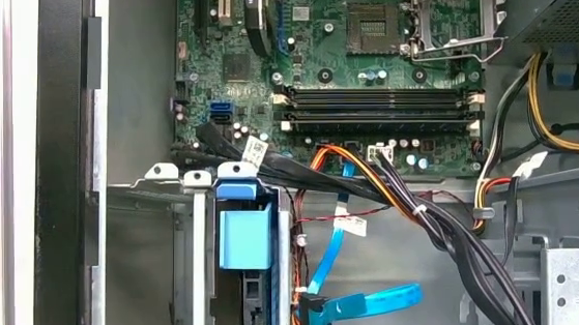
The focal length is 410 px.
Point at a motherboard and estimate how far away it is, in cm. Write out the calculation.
Position in the image: (305, 54)
Edge pixels: (177, 63), (480, 68)
Size in pixels = √((480 − 177)² + (68 − 63)²) = 303 px
Physical size ≈ 24.2 cm
Distance from the camera = focal length × physical size / size in pixels = 410 × 24.2 / 303 = 32.7 cm
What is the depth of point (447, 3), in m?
0.326
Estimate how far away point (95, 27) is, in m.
0.176
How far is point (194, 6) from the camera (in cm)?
32.8
